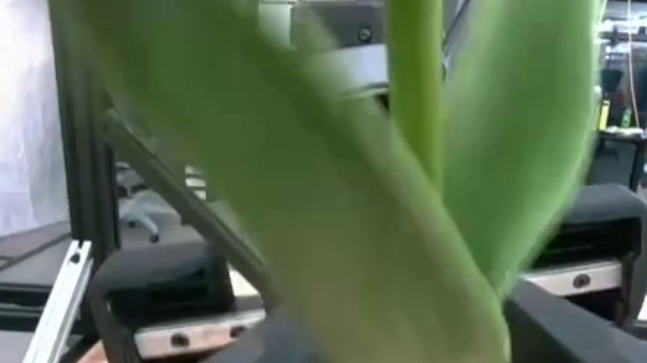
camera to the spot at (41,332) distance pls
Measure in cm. 46.4 cm
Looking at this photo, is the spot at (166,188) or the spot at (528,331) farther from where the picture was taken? the spot at (166,188)
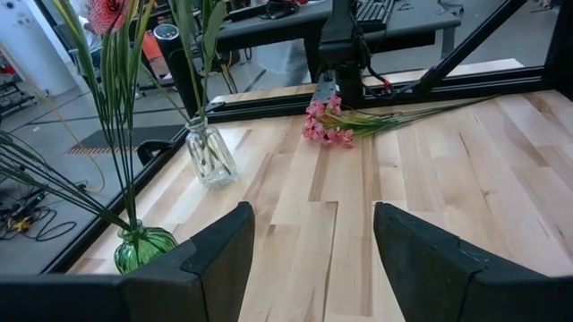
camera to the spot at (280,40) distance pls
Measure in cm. 93.6 cm
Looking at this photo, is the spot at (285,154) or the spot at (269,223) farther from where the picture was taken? the spot at (285,154)
